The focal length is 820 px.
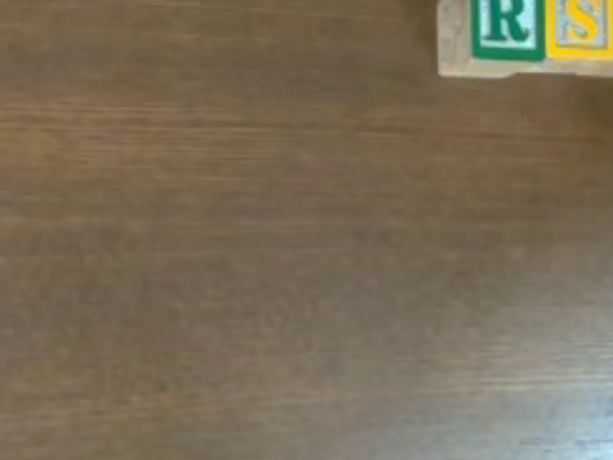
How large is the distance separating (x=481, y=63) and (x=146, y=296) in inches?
5.88

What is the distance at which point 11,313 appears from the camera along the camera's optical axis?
0.28m

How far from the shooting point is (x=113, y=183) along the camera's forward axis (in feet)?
0.96

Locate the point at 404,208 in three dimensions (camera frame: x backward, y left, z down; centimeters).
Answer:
(-32.0, -3.8, -0.8)

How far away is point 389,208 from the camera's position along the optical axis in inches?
12.52

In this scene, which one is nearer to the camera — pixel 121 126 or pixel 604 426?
pixel 121 126

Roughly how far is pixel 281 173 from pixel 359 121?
1.45 inches

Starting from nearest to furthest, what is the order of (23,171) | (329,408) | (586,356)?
(23,171)
(329,408)
(586,356)

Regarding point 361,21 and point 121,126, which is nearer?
point 121,126

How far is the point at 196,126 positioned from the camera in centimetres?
30.0

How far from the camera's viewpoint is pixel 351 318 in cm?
31.4

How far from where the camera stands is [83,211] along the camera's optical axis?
0.29 meters

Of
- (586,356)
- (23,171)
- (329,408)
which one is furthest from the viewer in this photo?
(586,356)

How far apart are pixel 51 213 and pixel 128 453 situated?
91mm

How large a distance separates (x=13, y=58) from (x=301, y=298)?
13.4cm

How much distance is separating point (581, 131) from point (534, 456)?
0.14m

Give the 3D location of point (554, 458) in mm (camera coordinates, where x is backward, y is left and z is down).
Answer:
(-336, -104, 96)

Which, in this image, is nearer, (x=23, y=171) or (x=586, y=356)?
(x=23, y=171)

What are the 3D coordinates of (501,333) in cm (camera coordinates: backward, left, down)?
(-33.0, -8.0, 4.2)

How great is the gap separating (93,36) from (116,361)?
0.12 m

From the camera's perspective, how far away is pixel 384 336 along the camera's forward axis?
318 millimetres

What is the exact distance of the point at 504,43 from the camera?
0.30 metres

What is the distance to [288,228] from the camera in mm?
308
